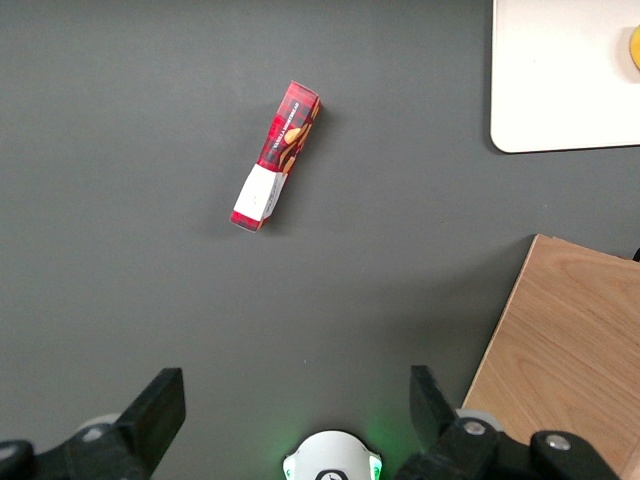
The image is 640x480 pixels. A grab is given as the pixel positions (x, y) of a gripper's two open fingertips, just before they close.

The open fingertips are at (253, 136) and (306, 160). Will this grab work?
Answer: Yes

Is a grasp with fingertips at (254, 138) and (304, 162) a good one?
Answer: Yes

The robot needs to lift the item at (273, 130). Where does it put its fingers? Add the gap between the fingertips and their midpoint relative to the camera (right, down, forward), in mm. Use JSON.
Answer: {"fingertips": [[246, 158], [298, 172]], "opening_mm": 78, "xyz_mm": [-73, -115, 560]}

